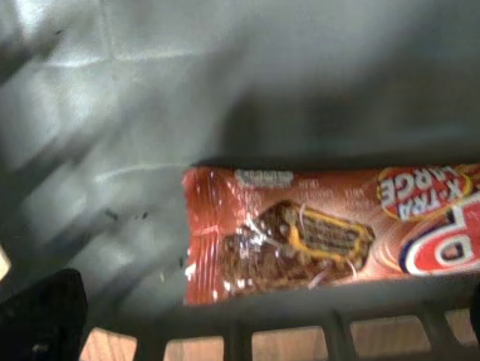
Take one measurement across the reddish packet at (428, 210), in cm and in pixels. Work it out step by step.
Physical size: about 3.8 cm
Edges: (426, 166), (432, 274)
Size in pixels = sqrt((432 - 426)^2 + (274 - 166)^2) = 108 px
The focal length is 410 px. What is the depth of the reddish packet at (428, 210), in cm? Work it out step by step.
Depth = focal length * physical size / size in pixels = 410 * 3.8 / 108 = 14.4 cm
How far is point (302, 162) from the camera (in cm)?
14.2
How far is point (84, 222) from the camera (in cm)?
14.6
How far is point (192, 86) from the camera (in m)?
0.130
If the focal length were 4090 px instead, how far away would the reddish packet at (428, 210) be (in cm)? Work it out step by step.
Depth = focal length * physical size / size in pixels = 4090 * 3.8 / 108 = 143.9 cm
